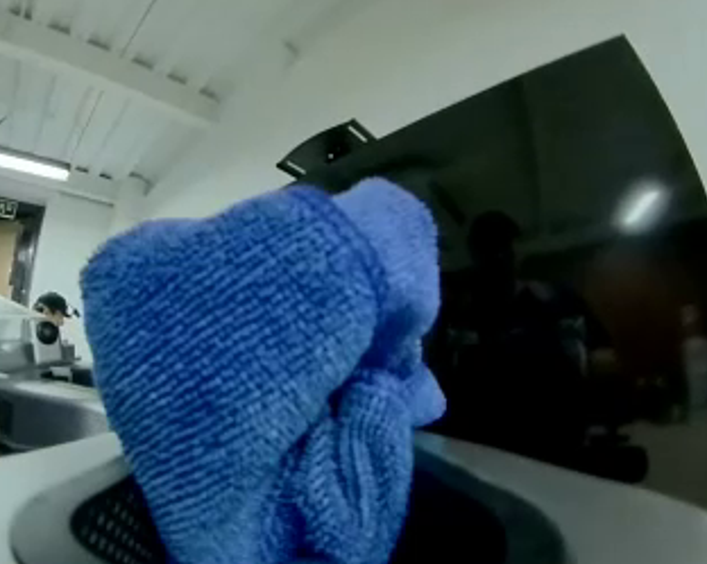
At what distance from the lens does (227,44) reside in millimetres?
1504

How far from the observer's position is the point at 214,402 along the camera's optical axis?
0.053 meters

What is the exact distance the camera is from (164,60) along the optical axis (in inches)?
59.50

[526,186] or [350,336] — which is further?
[526,186]

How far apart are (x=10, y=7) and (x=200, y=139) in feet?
4.618

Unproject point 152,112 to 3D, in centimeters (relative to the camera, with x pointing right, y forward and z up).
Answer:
(-132.2, 189.6, 115.4)

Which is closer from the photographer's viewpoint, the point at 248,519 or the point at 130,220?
the point at 248,519

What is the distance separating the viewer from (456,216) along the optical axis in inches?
20.85

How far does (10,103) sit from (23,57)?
776mm

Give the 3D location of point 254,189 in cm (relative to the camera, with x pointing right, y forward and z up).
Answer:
(-49.9, 166.9, 48.0)

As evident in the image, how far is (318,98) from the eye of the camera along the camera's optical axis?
4.676 ft

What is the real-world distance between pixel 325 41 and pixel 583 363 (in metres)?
1.649

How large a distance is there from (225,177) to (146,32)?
920 millimetres

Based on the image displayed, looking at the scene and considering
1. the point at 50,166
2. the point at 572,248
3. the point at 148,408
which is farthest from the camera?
the point at 50,166

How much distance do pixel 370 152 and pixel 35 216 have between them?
344.4 centimetres

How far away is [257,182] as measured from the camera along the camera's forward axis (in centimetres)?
165.5

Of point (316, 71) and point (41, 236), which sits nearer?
point (316, 71)

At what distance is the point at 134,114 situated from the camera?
1.868 meters

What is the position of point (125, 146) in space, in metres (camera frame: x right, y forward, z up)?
(-1.758, 2.190, 1.070)

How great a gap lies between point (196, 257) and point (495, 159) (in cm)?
54.1

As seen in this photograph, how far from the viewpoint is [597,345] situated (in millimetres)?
403

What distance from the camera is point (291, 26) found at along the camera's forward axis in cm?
146.9

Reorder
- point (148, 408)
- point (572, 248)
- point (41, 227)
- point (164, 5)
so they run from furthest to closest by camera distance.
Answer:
1. point (41, 227)
2. point (164, 5)
3. point (572, 248)
4. point (148, 408)
